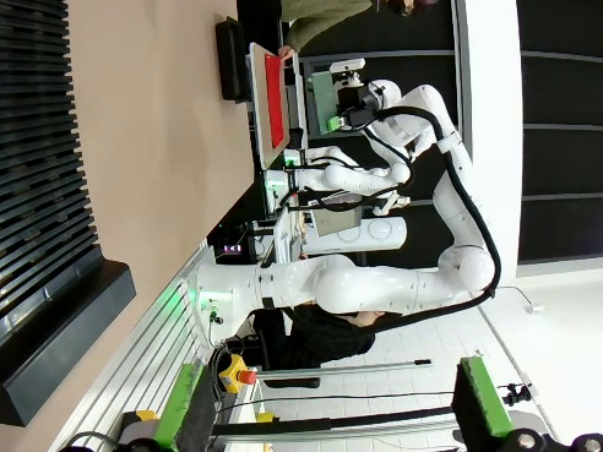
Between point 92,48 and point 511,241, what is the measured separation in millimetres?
5394

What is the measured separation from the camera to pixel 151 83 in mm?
530

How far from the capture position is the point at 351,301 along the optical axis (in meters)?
1.000

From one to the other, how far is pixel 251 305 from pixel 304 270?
156mm

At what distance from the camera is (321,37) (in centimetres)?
475.7

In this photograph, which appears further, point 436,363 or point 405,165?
point 436,363

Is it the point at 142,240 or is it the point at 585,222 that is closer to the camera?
the point at 142,240

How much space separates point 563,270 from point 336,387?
11.693 ft

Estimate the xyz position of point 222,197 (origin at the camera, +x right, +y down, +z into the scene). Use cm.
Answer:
(-15.5, -5.5, 85.8)

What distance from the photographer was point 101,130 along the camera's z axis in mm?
404

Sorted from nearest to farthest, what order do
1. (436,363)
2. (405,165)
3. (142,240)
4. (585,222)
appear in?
(142,240) → (405,165) → (436,363) → (585,222)

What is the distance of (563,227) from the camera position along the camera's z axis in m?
5.145

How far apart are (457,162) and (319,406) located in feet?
10.041

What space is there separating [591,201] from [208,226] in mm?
5810

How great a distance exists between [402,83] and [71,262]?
502.5 cm

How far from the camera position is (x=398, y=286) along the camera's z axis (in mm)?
1020

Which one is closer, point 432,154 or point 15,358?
point 15,358

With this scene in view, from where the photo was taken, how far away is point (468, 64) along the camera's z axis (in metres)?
4.392

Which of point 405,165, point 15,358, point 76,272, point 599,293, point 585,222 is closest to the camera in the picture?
point 15,358

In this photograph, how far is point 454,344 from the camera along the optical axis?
13.874 ft

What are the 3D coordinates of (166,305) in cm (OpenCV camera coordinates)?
(-27.3, 15.7, 85.6)

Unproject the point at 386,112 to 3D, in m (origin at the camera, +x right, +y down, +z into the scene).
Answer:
(0.201, -0.275, 1.031)

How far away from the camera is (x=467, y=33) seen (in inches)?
167.78
